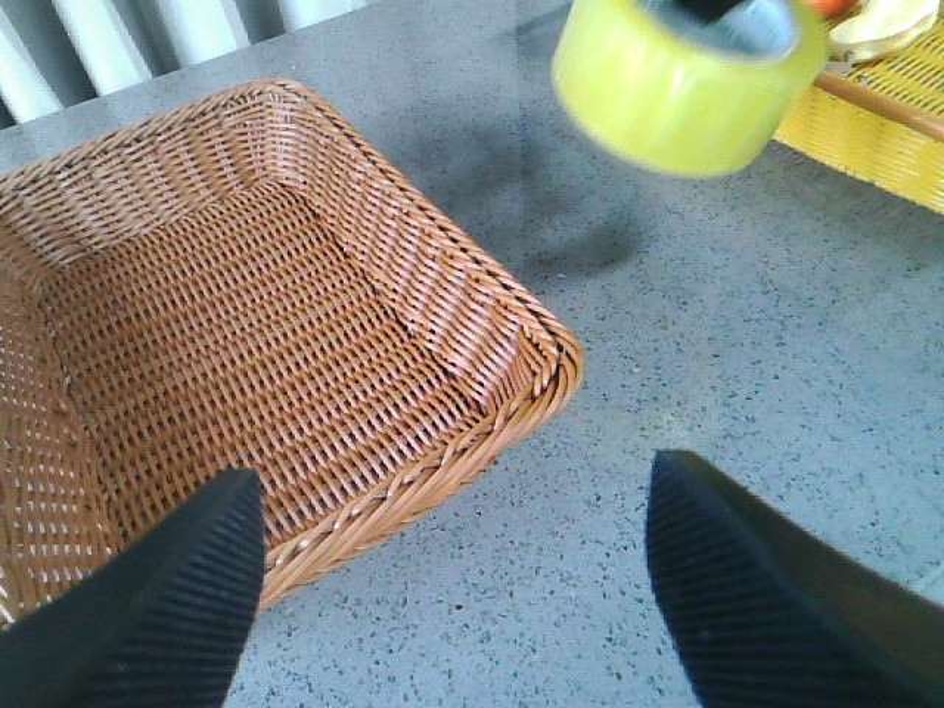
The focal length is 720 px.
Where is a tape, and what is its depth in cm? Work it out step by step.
Position in the image: (688, 81)
Opposite edges: (555, 89), (807, 89)
Apparent size = 807 − 555 = 252 px
Physical size ≈ 8.9 cm
Distance from the camera = focal length × physical size ÷ apparent size = 720 × 8.9 ÷ 252 = 25.4 cm
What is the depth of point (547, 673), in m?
0.275
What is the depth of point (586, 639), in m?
0.281
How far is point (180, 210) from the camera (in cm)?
46.0
